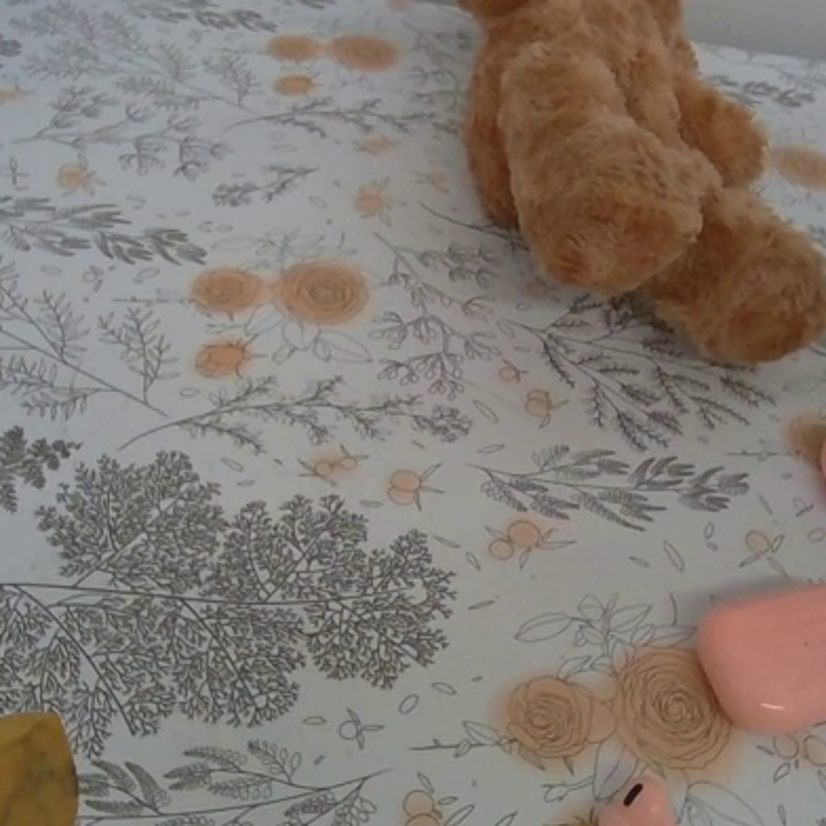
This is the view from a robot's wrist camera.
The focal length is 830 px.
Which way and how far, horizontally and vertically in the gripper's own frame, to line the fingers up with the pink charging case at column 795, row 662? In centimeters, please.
right 10.5 cm / down 10.5 cm

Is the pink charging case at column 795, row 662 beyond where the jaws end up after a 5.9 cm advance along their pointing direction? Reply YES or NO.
YES

